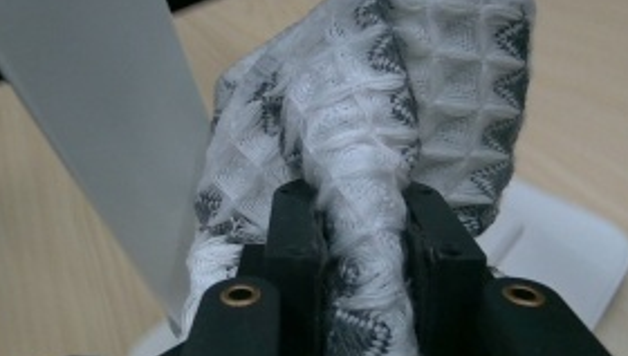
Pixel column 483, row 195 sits 0.12 m from the camera.
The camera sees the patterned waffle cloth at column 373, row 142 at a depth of 0.09 m.
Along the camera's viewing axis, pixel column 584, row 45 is 0.31 m out.
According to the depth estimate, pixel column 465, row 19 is 0.10 m from the camera.
